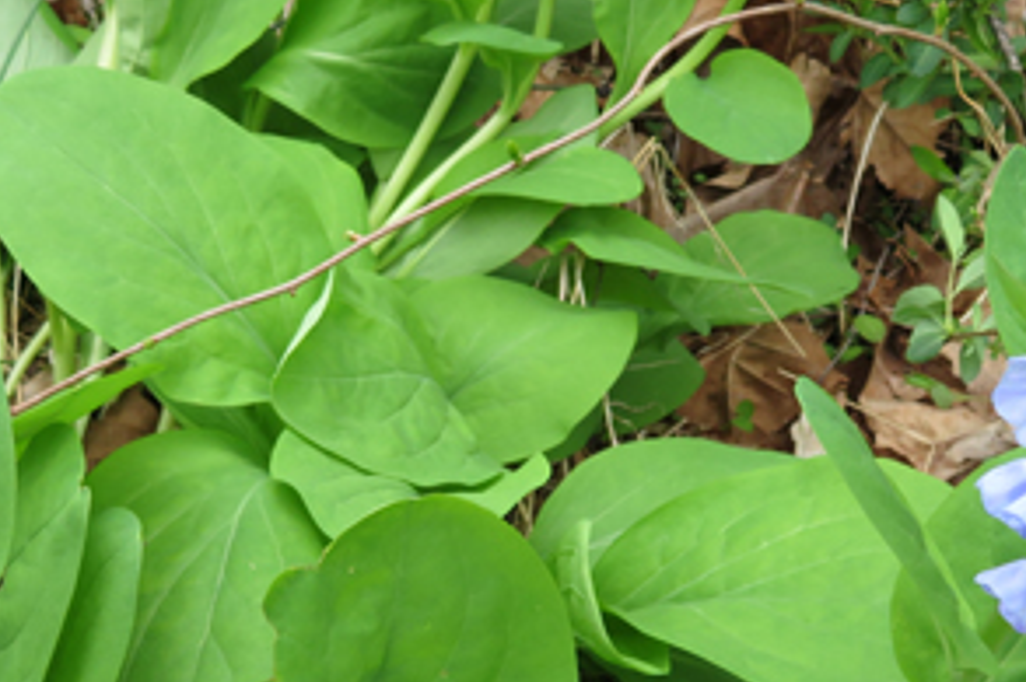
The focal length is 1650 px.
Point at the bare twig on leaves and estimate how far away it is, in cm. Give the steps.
Position in the image: (411, 215)
Opposite edges: (12, 410), (789, 5)
Apparent span = sqrt((789 - 12)**2 + (410 - 5)**2) = 876 px
Real span ~ 19.7 cm
Distance = focal length * real span / apparent span = 1650 * 19.7 / 876 = 37.1 cm
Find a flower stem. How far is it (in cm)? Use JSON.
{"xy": [481, 15], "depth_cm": 39.0}
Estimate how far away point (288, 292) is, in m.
0.354
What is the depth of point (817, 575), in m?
0.330
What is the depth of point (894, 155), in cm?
48.3
